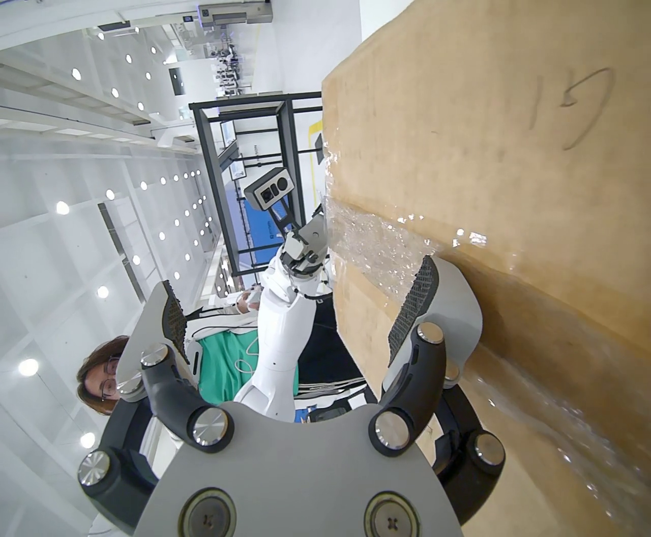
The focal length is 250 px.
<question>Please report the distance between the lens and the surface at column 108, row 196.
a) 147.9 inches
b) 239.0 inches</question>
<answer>a</answer>
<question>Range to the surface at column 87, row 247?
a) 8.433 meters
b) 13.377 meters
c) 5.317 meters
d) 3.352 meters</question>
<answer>d</answer>
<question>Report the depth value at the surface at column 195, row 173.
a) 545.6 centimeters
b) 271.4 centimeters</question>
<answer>a</answer>
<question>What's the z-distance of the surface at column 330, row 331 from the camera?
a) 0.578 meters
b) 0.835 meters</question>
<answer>b</answer>
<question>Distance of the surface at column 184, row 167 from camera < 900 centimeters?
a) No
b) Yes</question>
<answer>b</answer>
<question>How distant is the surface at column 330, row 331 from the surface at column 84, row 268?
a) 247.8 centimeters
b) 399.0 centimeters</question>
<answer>b</answer>
